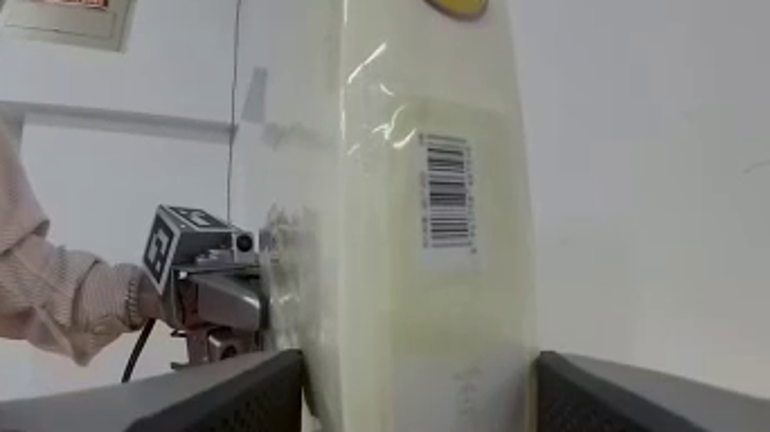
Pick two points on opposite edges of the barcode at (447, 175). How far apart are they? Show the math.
Physical size ≈ 3.3 cm
Opposite edges: (446, 135), (450, 247)
Size in pixels = sqrt((450 - 446)^2 + (247 - 135)^2) = 112 px
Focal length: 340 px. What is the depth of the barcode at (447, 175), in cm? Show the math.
Depth = focal length * physical size / size in pixels = 340 * 3.3 / 112 = 10.0 cm
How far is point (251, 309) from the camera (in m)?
0.22
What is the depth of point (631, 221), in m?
0.41
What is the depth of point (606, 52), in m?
0.43
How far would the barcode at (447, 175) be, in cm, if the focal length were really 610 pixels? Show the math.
Depth = focal length * physical size / size in pixels = 610 * 3.3 / 112 = 18.0 cm
